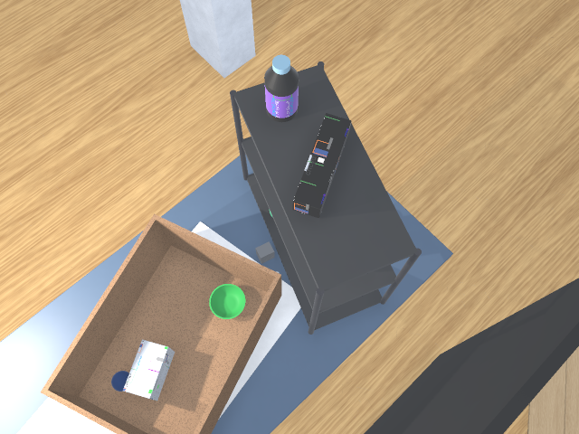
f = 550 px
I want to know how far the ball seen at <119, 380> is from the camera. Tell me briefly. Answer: About 1.17 meters.
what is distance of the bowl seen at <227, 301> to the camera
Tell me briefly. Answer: That's 1.27 meters.
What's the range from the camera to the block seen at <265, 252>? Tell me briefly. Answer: Approximately 1.28 meters.
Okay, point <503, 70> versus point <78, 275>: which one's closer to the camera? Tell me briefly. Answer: It looks like point <78, 275> is nearer.
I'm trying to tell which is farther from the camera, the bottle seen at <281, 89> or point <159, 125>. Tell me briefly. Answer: Point <159, 125> is deeper.
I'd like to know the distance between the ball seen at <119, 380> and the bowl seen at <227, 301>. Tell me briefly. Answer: roughly 0.28 meters
